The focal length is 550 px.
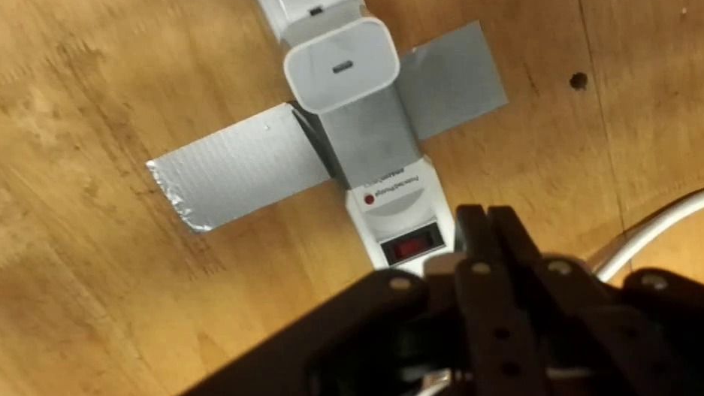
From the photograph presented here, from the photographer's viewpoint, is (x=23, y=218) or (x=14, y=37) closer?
(x=14, y=37)

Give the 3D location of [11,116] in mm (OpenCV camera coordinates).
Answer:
(-165, -39, 286)

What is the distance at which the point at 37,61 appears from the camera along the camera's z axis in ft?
0.91

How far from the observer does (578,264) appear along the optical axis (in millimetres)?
132

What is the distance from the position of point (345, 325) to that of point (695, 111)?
0.29 m

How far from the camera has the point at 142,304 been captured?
327 millimetres

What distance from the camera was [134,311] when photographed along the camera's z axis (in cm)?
32.8

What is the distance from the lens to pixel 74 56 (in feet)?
0.91

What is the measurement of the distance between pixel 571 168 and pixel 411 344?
230 millimetres

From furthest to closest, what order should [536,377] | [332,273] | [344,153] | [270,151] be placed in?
1. [332,273]
2. [270,151]
3. [344,153]
4. [536,377]

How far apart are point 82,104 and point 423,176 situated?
6.79 inches

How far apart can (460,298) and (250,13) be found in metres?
0.21

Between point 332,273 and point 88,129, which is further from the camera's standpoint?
point 332,273

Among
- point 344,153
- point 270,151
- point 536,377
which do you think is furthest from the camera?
point 270,151

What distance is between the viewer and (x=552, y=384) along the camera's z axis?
92 millimetres

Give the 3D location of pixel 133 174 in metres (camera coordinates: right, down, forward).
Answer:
(-0.114, -0.012, 0.300)

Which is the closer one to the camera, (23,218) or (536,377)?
(536,377)

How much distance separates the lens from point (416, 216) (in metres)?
0.28

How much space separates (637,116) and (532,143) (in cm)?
6.2

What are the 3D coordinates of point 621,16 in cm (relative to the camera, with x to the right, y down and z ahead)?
(14.2, -9.6, 28.4)

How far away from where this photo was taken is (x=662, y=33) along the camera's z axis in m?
0.29

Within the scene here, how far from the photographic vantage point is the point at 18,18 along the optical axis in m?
0.27

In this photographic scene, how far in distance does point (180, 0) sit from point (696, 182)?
0.30 meters
